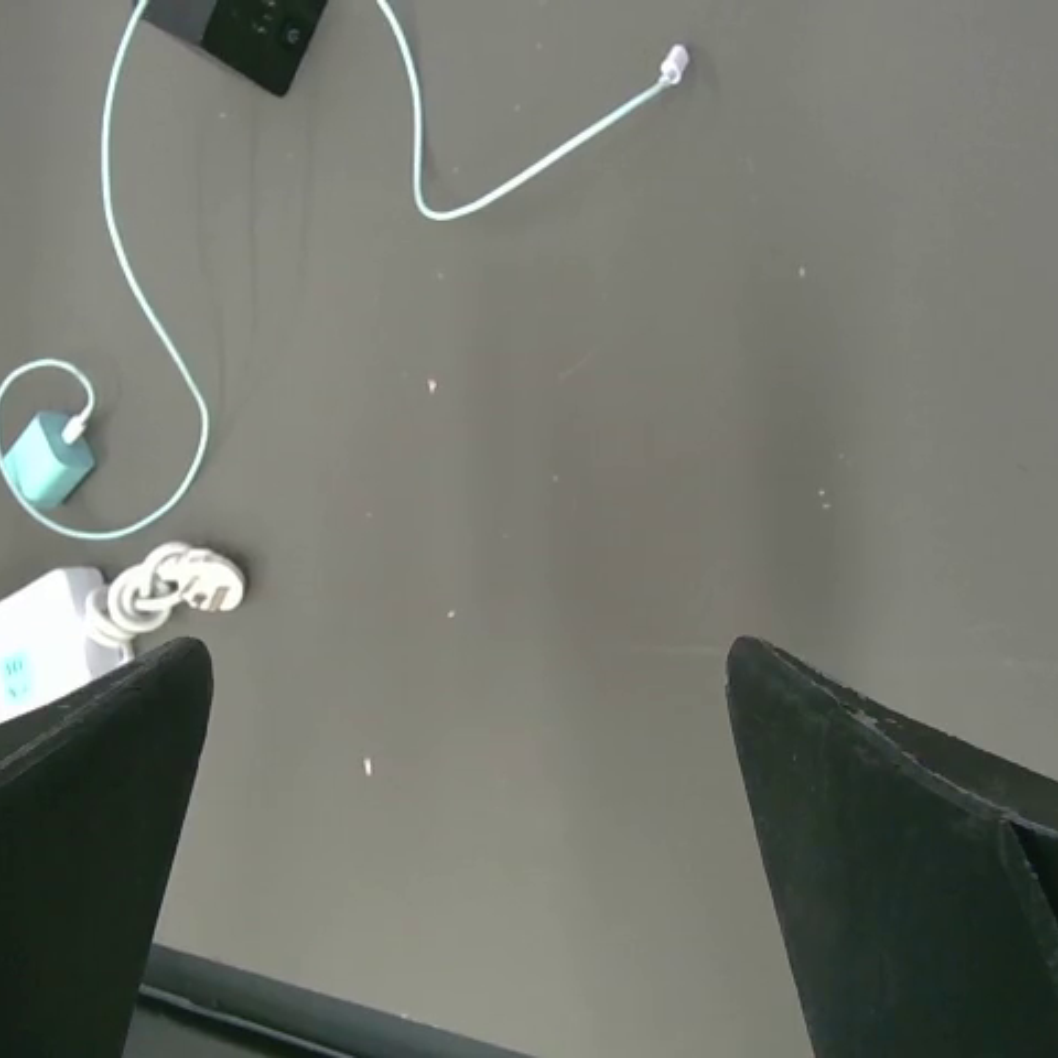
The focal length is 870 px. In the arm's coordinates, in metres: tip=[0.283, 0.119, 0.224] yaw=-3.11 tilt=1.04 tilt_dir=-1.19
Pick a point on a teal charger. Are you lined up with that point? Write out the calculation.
Teal charger: at (45, 463)
Spot straight below the gripper: (749, 623)
Gap right in the picture ≈ -0.399 m
Gap up in the picture ≈ 0.086 m
Picture right, in the arm's axes = (cos(yaw), sin(yaw)) = (cos(-3.11), sin(-3.11)) = (-1.000, -0.032)
Picture up, in the arm's axes = (-sin(yaw), cos(yaw)) = (0.032, -1.000)
Move = gap right × picture right + gap up × picture up = -0.399 × (-1.000, -0.032) + 0.086 × (0.032, -1.000) = (0.402, -0.073) m
Target = tip + move = (0.283, 0.119) + (0.402, -0.073) = (0.685, 0.046) m
Distance to move = √(0.402² + (-0.073)²) = 0.409 m
Lined up (within 0.02 m)? 0.409 ≥ 0.02, so no
